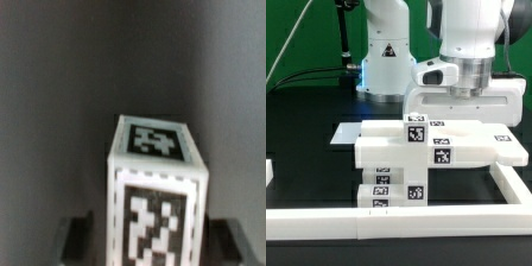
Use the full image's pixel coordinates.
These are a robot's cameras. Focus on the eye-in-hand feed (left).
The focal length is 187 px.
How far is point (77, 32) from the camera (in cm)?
8.2
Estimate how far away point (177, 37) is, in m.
0.081
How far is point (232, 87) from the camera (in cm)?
8.3
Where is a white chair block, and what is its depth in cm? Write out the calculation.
Position in the image: (157, 178)
Edge pixels: (107, 190), (205, 191)
Size in the image = √((205 − 107)² + (191 − 190)²) = 98 px
Real size ≈ 3.1 cm
Distance from the camera = focal length × real size / size in the image = 187 × 3.1 / 98 = 5.9 cm
